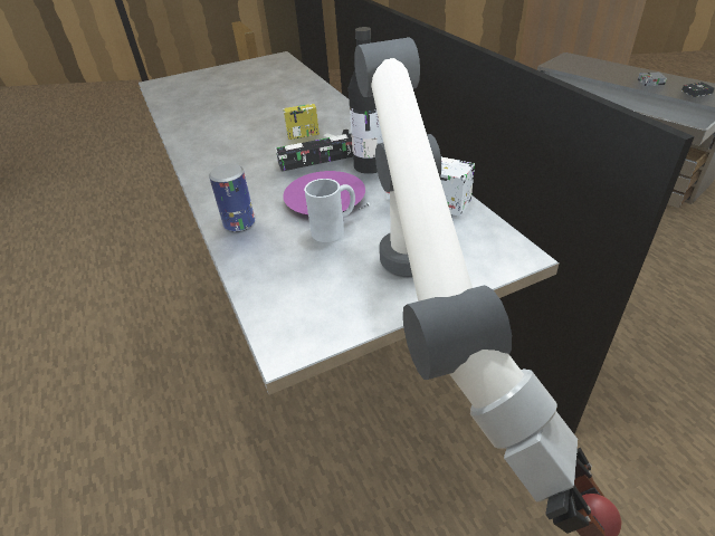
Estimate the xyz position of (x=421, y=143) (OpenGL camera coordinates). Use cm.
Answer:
(8.1, 15.7, -63.6)

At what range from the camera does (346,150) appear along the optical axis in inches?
47.42

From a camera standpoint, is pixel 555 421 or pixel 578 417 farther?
pixel 578 417

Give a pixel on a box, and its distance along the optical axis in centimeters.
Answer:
[314, 152], 118.3 centimeters

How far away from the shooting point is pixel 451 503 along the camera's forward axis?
1.314 m

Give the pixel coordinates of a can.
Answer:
(232,197)

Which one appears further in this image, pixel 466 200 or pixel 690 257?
pixel 690 257

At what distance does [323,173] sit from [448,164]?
0.973 feet

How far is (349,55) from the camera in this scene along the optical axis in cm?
189.4

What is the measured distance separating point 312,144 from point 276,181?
128 millimetres

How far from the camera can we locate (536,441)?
1.452 ft

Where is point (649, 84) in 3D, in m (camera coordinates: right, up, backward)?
(1.274, 0.801, -2.195)

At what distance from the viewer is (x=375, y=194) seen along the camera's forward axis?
108.6 centimetres

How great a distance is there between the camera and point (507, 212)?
132.1cm

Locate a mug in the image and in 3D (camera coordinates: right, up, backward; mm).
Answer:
(326, 209), at (-56, 107, -920)

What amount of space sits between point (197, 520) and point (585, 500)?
1.148 meters

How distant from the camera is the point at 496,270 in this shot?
87.7cm

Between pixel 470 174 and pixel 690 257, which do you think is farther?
pixel 690 257

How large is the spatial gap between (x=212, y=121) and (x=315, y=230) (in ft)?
2.213

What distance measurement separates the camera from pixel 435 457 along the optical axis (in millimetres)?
1413
